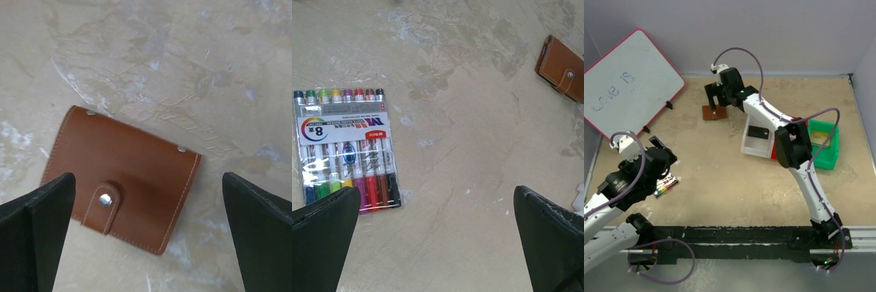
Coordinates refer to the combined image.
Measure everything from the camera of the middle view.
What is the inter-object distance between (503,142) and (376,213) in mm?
200

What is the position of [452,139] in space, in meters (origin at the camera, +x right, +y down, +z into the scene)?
(0.020, -0.009, 0.349)

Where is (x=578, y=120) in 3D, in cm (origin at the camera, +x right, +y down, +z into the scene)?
(24.4, -4.4, 44.3)

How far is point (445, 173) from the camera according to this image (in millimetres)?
341

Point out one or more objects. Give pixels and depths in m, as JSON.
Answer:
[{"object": "marker pack", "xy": [345, 149], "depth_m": 0.286}]

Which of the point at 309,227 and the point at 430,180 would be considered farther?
the point at 430,180

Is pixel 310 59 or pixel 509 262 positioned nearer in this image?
pixel 310 59

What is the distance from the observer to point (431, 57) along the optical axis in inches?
13.78

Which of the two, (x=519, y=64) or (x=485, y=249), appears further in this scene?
(x=519, y=64)

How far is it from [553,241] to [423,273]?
26.2 centimetres

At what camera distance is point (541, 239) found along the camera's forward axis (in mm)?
103

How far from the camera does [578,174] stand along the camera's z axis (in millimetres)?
432

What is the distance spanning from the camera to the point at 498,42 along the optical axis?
1.294 ft

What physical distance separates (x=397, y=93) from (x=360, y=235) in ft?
0.565

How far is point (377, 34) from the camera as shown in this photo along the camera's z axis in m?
0.326

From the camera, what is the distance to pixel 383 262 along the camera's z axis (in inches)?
11.87

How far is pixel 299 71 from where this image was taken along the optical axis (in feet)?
0.947

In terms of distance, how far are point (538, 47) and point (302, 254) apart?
44.3cm
